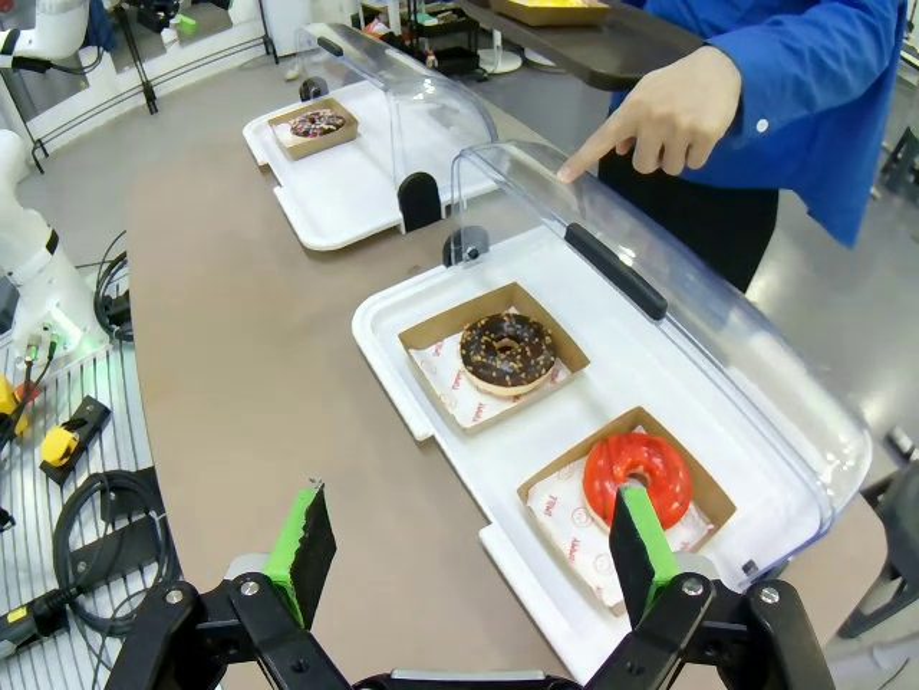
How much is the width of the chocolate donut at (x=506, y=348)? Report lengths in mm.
88 millimeters
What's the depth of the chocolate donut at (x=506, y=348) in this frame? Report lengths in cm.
Looks like 49.4 centimeters.
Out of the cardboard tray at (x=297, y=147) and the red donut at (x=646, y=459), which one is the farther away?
the cardboard tray
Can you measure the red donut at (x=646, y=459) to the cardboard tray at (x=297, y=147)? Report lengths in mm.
They're about 687 millimeters apart.
